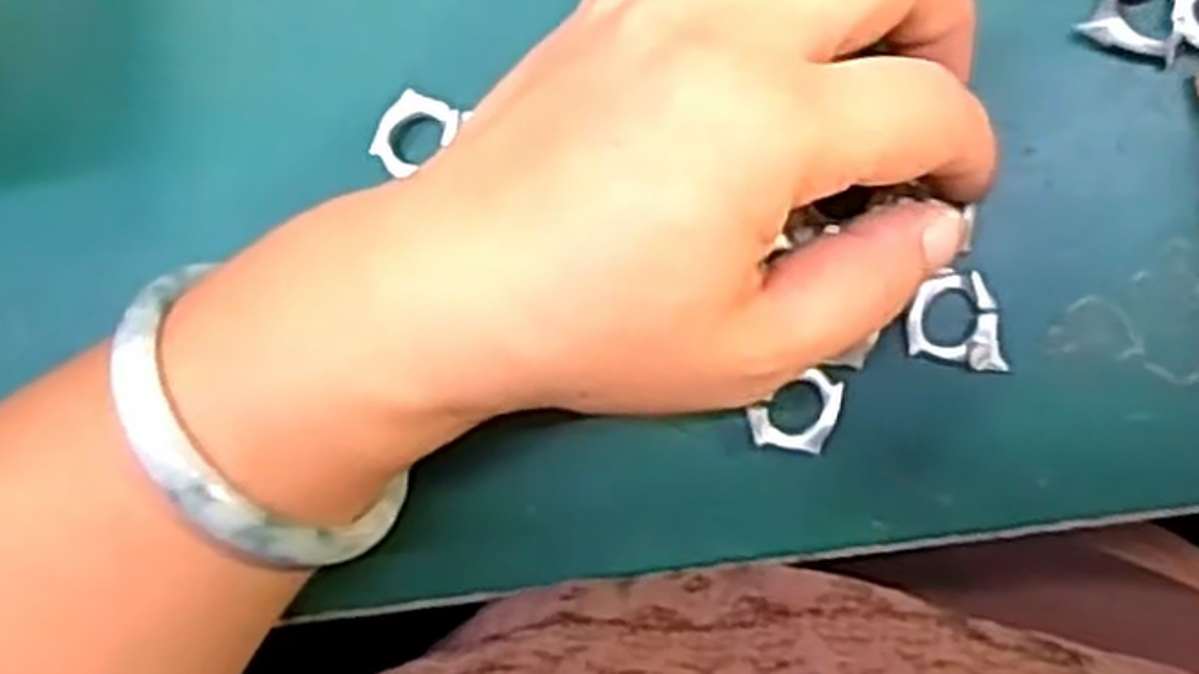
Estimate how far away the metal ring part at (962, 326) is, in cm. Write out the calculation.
Endpoints: (972, 267), (973, 373)
Real size ≈ 2.3 cm
Size in the image = √((973 − 972)² + (373 − 267)²) = 106 px
Focal length ≈ 1250 px
Depth = focal length × real size / size in the image = 1250 × 2.3 / 106 = 27.1 cm
